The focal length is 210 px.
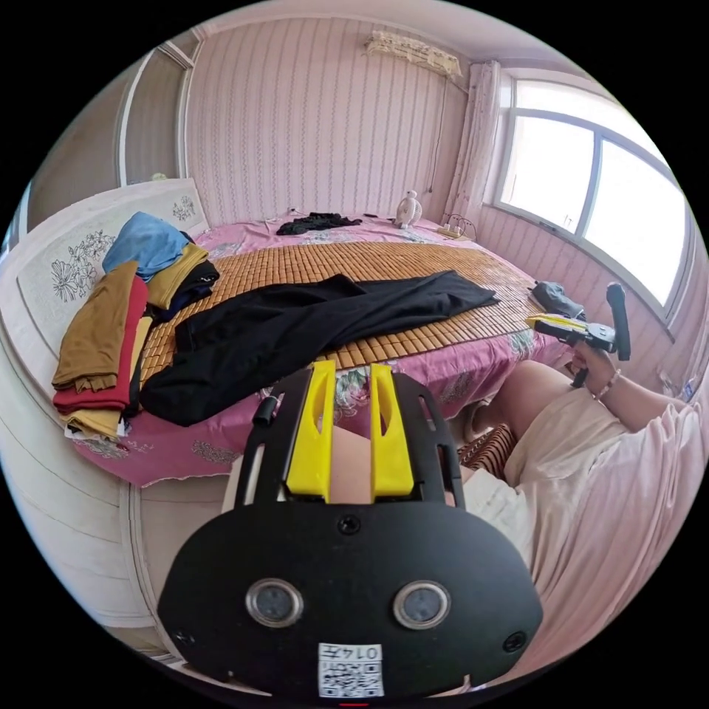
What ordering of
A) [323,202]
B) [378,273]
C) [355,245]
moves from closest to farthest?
[378,273]
[355,245]
[323,202]

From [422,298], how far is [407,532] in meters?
0.754

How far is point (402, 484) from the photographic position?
0.203 ft

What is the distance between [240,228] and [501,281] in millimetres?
2402

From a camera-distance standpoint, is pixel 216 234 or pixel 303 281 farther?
pixel 216 234

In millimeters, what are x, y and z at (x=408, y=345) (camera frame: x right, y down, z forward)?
(152, -47, 593)

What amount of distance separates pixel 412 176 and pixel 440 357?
3035 millimetres

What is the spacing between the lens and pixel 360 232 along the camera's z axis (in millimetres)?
1558

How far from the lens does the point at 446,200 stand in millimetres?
2505

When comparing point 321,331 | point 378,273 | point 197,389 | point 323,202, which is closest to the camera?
point 197,389

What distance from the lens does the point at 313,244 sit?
4.132ft

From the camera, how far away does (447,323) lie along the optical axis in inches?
27.26

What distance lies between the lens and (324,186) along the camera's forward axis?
2044 mm

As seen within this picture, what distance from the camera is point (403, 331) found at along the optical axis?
63.1cm

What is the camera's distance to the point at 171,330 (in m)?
0.585

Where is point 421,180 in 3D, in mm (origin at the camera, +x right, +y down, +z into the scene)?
(925, -2569, 2210)

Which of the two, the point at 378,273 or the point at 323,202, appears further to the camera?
the point at 323,202

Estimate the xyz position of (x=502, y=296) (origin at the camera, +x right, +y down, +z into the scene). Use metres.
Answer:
(0.806, -0.357, 0.949)

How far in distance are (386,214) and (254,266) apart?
8.001 ft

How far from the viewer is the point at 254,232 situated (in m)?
1.540

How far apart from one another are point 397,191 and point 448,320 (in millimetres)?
2738

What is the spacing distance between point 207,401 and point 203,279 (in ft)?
2.013

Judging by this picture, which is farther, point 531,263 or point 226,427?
point 531,263
